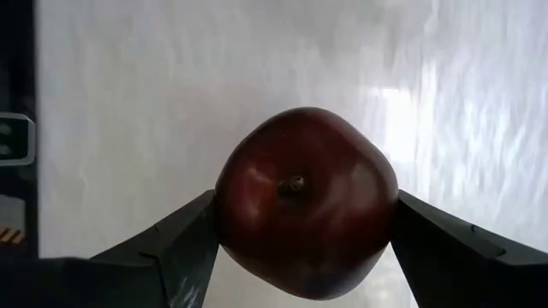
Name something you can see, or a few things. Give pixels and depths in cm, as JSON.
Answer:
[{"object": "dark red apple", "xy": [306, 203], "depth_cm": 7.9}]

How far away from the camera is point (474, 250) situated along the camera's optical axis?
0.062 meters

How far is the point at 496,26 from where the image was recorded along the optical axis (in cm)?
19.0

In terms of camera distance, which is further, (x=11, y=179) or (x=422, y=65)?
(x=11, y=179)

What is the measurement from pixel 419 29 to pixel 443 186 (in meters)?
0.115

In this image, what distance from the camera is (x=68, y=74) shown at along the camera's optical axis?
24.8 cm

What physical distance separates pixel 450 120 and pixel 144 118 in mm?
243

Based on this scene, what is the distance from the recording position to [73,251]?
0.259 meters

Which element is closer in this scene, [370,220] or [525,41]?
[370,220]

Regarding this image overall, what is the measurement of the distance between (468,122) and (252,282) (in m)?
0.206

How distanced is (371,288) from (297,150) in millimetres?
179

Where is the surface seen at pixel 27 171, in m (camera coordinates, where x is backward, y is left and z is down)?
(-0.258, 0.234, 0.013)

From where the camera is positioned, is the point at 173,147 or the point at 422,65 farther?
the point at 173,147

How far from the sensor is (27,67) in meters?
0.252

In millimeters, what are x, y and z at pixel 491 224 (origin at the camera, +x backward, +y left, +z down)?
(-198, -154, 48)

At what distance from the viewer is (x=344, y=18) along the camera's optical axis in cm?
20.6

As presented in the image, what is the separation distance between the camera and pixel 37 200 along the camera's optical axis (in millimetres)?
261

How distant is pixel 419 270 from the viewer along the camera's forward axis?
0.083 metres
